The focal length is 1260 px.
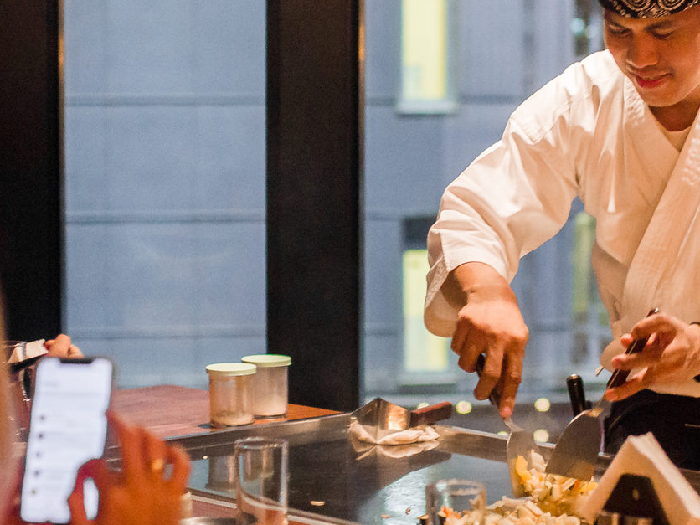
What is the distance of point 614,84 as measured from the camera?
2203 millimetres

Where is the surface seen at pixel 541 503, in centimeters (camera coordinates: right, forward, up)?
(24, 160, -31)

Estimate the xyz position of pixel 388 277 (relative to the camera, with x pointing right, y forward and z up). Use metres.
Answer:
(0.11, 3.56, -0.04)

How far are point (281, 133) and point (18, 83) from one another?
829 mm

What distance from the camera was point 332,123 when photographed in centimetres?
332

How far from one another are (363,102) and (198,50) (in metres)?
0.61

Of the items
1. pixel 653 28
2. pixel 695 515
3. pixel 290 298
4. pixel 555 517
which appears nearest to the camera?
pixel 695 515

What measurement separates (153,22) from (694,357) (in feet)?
7.98

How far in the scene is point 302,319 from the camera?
3.36 metres

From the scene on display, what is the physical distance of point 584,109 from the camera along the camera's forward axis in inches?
87.3

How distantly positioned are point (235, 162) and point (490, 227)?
5.28ft

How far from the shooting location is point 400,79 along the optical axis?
3.61m

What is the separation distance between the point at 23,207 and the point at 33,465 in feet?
6.83

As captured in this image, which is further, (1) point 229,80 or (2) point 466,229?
(1) point 229,80

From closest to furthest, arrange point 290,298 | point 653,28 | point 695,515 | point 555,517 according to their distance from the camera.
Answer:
point 695,515
point 555,517
point 653,28
point 290,298

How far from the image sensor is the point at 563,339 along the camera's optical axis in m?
3.71

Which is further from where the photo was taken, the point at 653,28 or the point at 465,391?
the point at 465,391

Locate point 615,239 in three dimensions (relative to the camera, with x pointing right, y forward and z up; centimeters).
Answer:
(47, 221, 4)

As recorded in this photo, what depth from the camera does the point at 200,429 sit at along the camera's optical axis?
7.87 feet

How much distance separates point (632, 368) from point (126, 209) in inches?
92.7

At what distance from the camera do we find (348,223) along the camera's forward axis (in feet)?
11.0

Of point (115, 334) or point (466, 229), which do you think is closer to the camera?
point (466, 229)

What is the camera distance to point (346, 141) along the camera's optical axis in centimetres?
332
